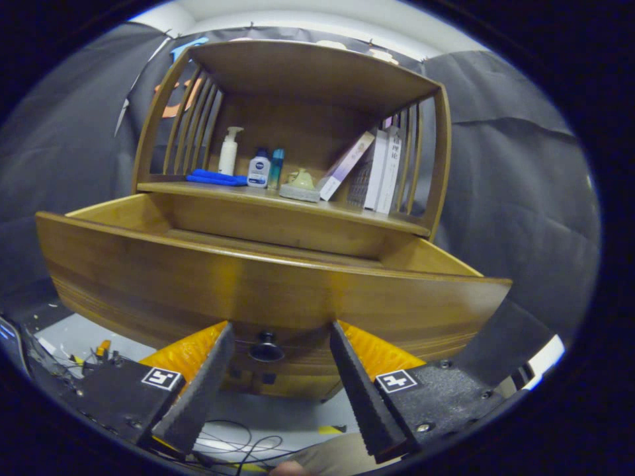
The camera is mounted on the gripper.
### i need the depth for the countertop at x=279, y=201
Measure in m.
0.306

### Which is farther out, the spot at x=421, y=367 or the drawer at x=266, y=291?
drawer at x=266, y=291

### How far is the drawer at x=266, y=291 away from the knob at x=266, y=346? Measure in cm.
4.8

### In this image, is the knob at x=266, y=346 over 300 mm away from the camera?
no

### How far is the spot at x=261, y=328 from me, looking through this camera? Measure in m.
0.134

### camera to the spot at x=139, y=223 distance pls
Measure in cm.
26.3

